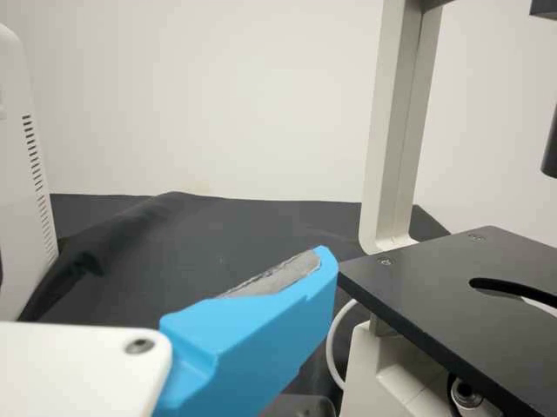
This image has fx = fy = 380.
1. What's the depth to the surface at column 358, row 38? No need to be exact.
1.03 m
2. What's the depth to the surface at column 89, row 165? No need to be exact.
1.15 m
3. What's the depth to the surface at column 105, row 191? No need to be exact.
1.19 m
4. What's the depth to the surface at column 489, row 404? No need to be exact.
0.22 m
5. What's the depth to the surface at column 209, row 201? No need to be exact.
1.11 m
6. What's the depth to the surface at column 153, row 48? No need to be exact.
1.04 m
